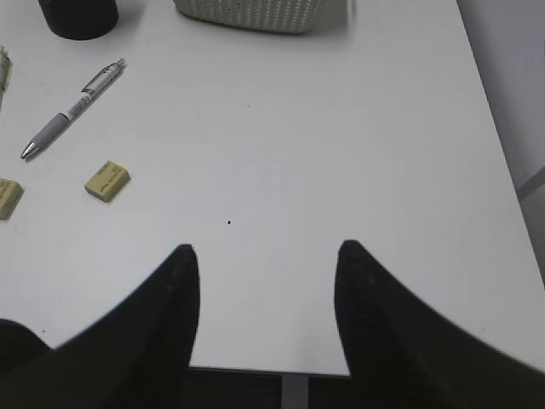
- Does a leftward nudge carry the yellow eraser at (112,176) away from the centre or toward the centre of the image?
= away from the centre
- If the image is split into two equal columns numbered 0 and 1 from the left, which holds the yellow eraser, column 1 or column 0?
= column 0
